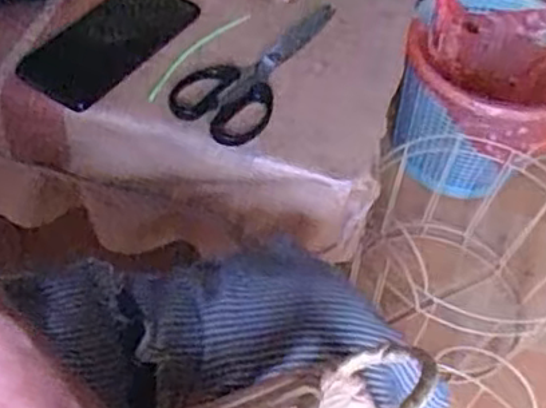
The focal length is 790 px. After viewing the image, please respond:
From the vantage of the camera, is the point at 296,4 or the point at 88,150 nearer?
the point at 88,150

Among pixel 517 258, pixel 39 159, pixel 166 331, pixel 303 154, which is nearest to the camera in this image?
pixel 166 331

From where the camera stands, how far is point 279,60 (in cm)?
66.0

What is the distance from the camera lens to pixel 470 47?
3.771 ft

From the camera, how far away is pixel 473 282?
1.091 meters

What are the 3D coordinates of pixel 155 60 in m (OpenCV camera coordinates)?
(-0.099, -0.121, 0.653)

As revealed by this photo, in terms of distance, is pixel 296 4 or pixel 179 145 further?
pixel 296 4

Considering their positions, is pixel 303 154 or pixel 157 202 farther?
pixel 157 202

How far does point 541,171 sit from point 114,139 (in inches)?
22.55

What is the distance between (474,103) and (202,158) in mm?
489

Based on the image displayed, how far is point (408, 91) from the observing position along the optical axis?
3.357 ft

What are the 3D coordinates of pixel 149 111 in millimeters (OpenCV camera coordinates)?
(-98, -73, 614)

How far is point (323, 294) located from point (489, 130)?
57.8 cm

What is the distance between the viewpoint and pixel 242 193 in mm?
635

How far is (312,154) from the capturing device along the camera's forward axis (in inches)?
23.90

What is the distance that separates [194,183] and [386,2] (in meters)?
0.256

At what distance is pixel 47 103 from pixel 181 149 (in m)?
0.115

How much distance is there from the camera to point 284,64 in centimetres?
65.7

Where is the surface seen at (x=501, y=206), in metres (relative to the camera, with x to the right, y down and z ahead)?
(0.335, 0.003, 1.209)

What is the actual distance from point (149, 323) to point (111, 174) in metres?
0.241

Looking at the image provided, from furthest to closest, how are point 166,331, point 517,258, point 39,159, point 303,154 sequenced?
point 517,258 → point 39,159 → point 303,154 → point 166,331

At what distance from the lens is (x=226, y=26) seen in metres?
0.687

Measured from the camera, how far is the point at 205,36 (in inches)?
26.76
